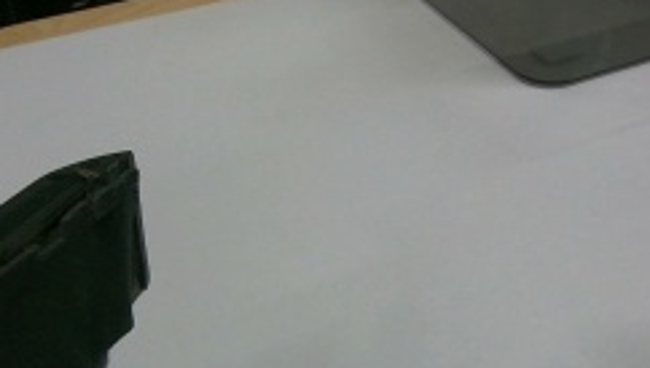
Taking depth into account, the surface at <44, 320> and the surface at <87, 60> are 334 mm apart.
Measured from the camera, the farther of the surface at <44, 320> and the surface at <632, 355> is the surface at <632, 355>.
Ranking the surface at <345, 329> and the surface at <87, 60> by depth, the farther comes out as the surface at <87, 60>.
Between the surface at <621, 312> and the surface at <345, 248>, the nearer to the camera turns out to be the surface at <621, 312>.
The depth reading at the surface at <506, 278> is 199 mm.
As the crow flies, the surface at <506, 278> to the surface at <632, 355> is 46 mm.
